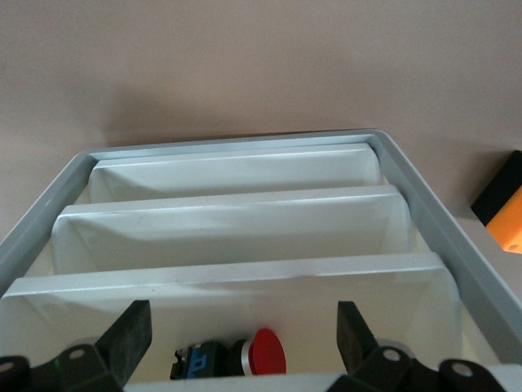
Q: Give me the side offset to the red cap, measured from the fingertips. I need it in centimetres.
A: 1.3 centimeters to the right
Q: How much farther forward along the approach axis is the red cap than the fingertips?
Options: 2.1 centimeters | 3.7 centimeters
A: 3.7 centimeters
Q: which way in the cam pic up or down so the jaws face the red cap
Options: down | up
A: down
